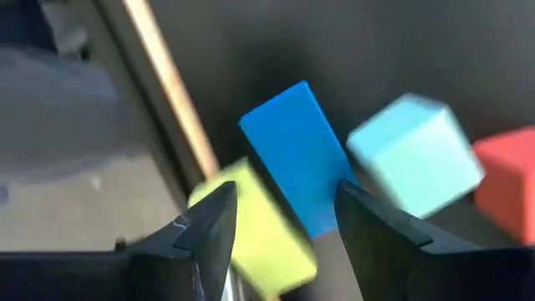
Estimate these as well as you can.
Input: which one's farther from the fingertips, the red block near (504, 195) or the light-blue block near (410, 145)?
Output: red block
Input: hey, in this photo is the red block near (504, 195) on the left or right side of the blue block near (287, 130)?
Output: right
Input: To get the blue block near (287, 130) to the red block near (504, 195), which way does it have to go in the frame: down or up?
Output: down
